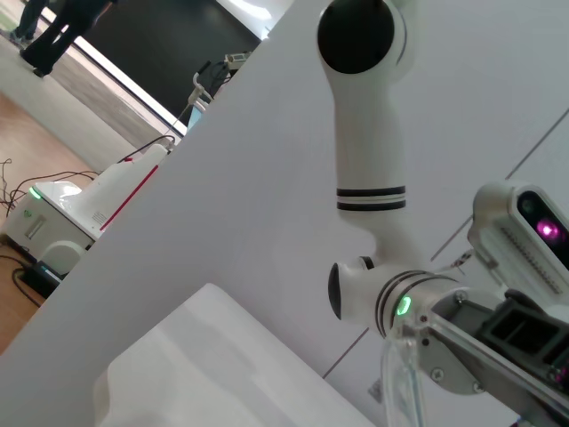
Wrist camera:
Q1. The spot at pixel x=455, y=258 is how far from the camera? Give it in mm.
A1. 713

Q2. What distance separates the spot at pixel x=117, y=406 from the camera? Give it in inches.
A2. 13.7

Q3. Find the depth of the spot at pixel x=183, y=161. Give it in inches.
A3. 28.2

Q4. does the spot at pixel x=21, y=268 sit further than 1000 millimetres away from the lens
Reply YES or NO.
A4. YES

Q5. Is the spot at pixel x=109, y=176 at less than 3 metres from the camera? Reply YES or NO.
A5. YES

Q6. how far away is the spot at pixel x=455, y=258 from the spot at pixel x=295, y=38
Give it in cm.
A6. 35.5

